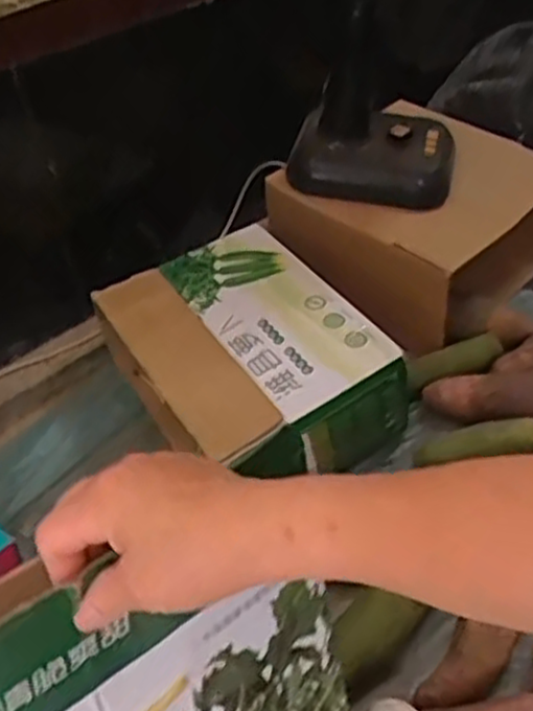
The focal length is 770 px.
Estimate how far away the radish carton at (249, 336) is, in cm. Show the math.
Edge pixels: (166, 441), (395, 342)
Actual size ~ 32.4 cm
Size in pixels = sqrt((395 - 166)**2 + (441 - 342)**2) = 249 px
Depth = focal length * actual size / size in pixels = 770 * 32.4 / 249 = 100.2 cm
